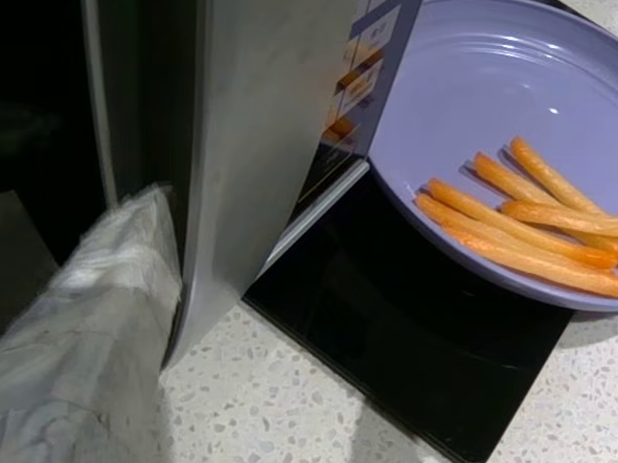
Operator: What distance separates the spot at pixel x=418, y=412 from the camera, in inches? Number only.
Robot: 9.5
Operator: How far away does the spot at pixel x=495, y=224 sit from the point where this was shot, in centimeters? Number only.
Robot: 28.8
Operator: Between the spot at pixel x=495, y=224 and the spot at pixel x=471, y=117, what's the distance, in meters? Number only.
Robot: 0.068
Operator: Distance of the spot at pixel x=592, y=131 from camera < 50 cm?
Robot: yes
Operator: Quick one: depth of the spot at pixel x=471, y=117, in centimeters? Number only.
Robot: 33.1
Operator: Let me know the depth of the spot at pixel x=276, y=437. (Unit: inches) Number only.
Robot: 9.2
